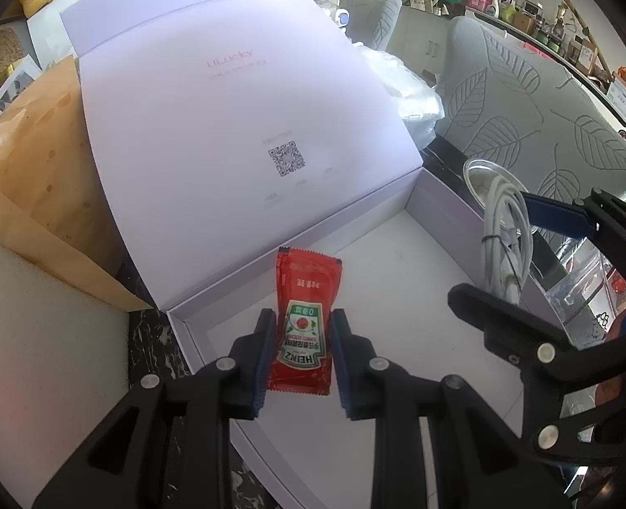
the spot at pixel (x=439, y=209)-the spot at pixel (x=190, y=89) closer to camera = the spot at pixel (x=190, y=89)
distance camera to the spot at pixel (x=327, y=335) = 12cm
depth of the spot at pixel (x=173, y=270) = 13cm
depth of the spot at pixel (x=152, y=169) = 12cm
